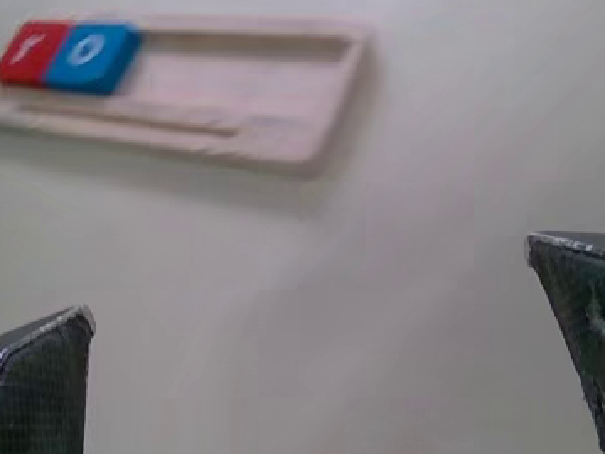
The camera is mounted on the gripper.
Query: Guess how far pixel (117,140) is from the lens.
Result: Pixel (117,140) sits about 23.6 centimetres away.
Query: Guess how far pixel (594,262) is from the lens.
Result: Pixel (594,262) sits about 8.3 centimetres away.
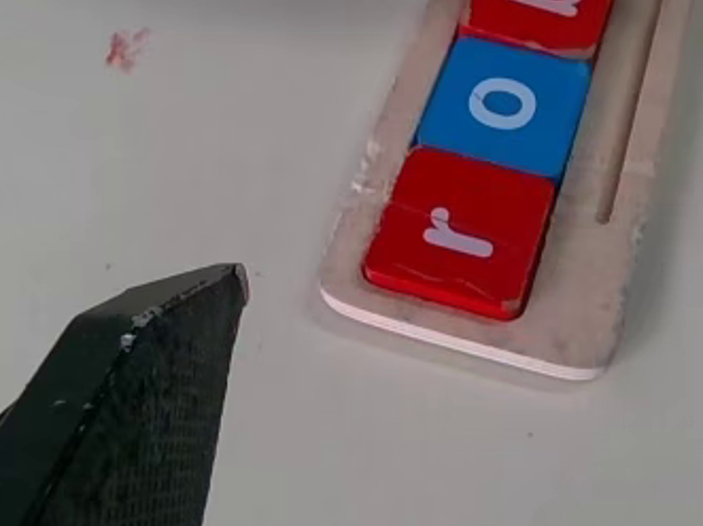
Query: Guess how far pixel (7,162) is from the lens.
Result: Pixel (7,162) sits about 18.3 centimetres away.
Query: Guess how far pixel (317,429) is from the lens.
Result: Pixel (317,429) sits about 15.4 centimetres away.
